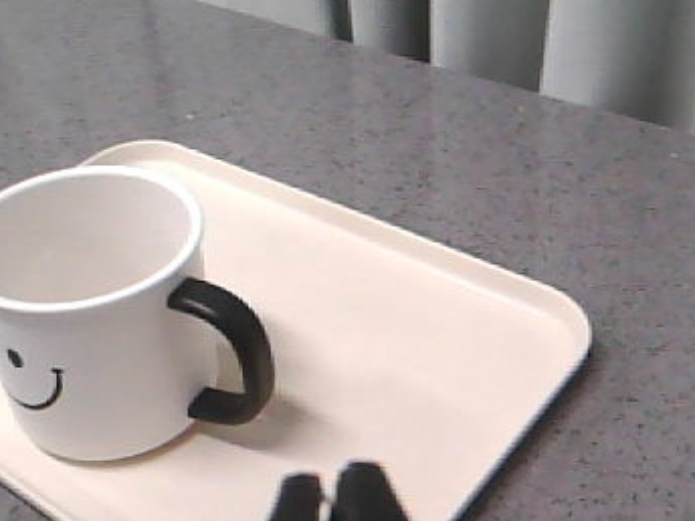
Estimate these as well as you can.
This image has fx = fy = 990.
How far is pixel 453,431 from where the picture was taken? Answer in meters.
0.406 m.
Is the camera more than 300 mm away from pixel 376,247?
Yes.
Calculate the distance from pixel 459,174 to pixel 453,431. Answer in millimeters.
200 mm.
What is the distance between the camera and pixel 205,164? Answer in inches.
22.3 in.
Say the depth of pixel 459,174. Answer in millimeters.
566 mm.
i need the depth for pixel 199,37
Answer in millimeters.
724 mm.
